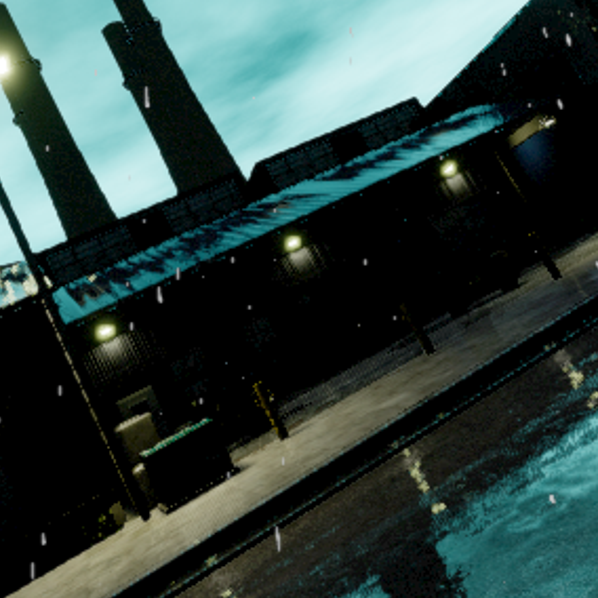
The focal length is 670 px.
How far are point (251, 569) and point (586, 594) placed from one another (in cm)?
431

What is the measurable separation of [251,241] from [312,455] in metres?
14.5

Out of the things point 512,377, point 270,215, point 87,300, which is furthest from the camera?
point 270,215

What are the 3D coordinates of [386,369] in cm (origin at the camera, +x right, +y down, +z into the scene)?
(218, 168, 1796)

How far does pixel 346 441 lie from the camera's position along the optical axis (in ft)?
33.4

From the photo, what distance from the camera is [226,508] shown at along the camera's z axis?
391 inches

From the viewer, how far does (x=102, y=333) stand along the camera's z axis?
91.2ft

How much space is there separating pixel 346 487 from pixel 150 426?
9.25 m

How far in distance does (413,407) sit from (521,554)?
16.8 feet

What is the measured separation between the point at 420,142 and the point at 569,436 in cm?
2652

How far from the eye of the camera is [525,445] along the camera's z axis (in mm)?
6823

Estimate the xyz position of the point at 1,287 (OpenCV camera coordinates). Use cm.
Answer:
(-837, -40, 1843)

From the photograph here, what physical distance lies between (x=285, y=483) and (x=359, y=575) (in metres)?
3.75

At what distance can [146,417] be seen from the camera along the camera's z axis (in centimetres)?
1697

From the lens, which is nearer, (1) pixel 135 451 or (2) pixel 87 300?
(1) pixel 135 451

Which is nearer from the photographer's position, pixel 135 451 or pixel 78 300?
pixel 135 451

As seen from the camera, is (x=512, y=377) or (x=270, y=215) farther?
(x=270, y=215)

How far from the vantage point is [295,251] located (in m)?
31.2

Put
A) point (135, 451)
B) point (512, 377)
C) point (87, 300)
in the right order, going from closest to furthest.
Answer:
point (512, 377), point (135, 451), point (87, 300)

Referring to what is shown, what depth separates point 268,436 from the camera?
17003 millimetres

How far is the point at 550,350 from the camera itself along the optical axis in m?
10.1

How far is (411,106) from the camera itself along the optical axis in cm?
3849

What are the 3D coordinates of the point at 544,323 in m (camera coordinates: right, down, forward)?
(3.88, 0.30, 11.23)
